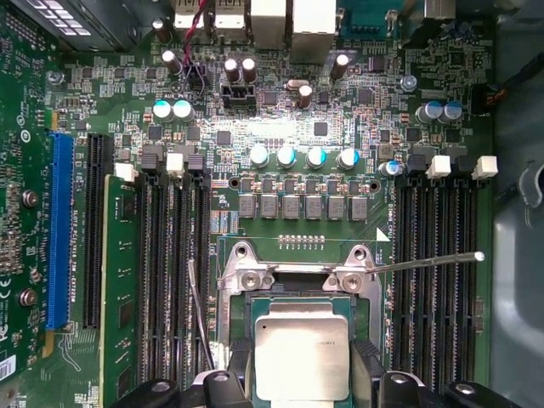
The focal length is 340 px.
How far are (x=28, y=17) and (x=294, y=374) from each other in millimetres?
182

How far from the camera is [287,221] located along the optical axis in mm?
159

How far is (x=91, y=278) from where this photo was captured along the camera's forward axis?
0.493 ft

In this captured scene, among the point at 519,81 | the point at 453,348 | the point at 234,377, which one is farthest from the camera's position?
the point at 453,348

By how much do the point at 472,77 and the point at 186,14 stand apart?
0.135 meters

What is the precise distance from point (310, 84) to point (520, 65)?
3.53 inches

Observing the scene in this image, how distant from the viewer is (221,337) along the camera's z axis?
0.520 ft

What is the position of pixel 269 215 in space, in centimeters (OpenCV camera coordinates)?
(-0.1, 0.3, 15.3)

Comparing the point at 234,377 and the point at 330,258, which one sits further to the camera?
the point at 330,258

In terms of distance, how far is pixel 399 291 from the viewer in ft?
0.513

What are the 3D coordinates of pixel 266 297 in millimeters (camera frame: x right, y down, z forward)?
(-2, 40, 154)

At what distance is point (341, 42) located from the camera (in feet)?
0.526

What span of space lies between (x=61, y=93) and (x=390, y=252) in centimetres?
17.4

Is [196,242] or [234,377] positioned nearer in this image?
[234,377]

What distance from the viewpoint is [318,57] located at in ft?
0.501

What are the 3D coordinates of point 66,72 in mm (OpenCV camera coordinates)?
(-99, -66, 161)

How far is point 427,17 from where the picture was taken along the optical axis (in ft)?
0.441

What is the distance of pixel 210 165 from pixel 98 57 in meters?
0.076

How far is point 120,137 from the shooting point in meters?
0.161

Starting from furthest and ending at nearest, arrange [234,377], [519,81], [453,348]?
[453,348] > [519,81] > [234,377]

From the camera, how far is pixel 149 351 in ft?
0.510

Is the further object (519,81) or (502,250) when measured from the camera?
(502,250)

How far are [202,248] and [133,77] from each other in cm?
8.9
